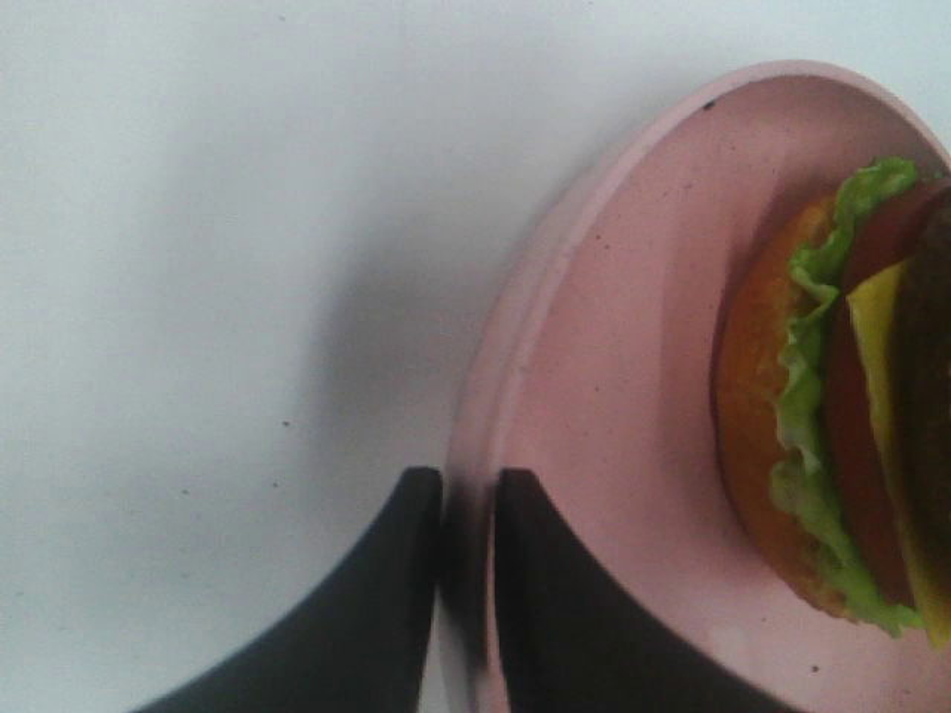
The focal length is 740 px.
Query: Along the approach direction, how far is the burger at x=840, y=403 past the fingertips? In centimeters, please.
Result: Still 2.7 centimeters.
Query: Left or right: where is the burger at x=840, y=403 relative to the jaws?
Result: The burger at x=840, y=403? right.
